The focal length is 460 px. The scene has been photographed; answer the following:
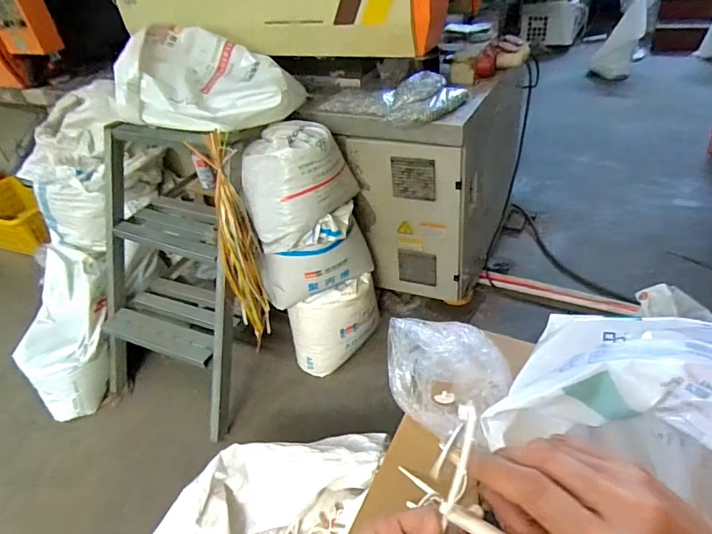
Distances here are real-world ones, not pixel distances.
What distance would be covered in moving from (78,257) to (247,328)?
2.305 ft

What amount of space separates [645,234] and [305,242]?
1.65 m

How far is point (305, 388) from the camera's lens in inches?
65.45

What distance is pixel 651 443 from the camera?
63.0 centimetres

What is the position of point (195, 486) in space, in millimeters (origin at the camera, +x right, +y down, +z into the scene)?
(-418, 570, 1208)

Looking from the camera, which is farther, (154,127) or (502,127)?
(502,127)

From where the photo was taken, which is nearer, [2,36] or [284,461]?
[284,461]

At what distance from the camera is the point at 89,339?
150.4cm

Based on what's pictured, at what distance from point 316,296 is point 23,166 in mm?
1934

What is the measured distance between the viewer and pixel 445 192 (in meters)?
1.41

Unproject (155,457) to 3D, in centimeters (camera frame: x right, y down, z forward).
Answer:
(-63.8, 60.7, 147.8)

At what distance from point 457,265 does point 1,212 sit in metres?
2.16

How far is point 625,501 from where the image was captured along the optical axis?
204 millimetres

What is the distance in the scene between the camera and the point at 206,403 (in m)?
1.57

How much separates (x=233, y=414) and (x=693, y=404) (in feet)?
4.36

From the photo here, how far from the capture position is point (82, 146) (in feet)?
5.17

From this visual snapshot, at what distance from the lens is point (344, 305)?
1.50m

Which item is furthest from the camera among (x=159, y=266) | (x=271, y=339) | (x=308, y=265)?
(x=159, y=266)

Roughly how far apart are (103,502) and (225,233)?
0.90 metres

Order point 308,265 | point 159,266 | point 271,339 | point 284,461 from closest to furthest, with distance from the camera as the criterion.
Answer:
point 284,461
point 308,265
point 271,339
point 159,266

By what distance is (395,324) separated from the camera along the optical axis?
28.59 inches

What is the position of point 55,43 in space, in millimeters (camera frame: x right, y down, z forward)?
(-1200, -895, 1857)

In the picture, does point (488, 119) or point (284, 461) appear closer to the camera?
point (284, 461)
